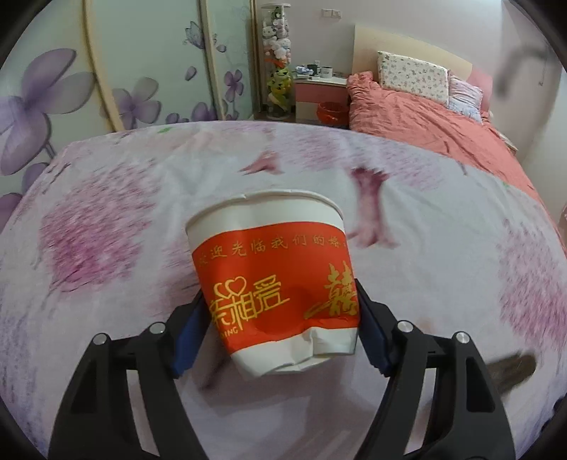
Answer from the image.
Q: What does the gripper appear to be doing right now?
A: It seems to be picking up or placing a rounded red and white object with gold writing.
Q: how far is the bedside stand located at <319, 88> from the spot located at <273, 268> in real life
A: approx. 179.4 cm
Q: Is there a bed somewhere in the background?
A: Yes, there is a bed at the back of the room.
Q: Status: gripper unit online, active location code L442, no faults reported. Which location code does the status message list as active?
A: L442
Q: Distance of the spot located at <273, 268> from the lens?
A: approx. 8.3 cm
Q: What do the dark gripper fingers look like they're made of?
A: They look like they're made of black plastic.
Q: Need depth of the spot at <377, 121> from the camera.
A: approx. 88.3 cm
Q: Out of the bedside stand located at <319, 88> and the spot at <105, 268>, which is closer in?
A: the spot at <105, 268>
